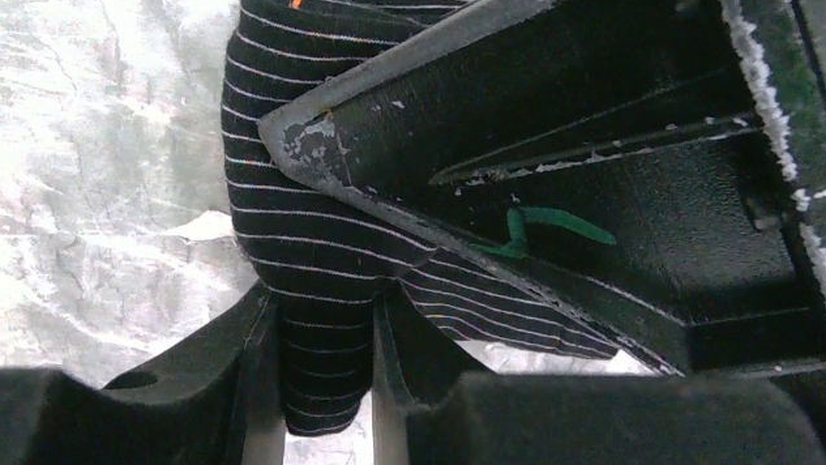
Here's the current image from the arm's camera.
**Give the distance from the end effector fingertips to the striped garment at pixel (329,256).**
3.4 cm

